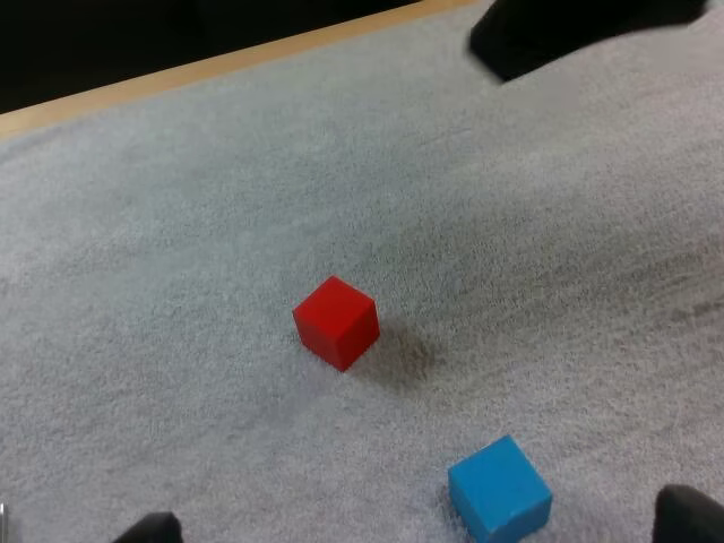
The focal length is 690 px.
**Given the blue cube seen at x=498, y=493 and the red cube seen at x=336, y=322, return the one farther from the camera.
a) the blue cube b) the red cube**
b

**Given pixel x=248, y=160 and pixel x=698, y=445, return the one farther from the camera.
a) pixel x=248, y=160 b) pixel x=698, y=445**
a

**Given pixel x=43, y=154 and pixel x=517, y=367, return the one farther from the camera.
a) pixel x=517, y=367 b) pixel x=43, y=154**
b

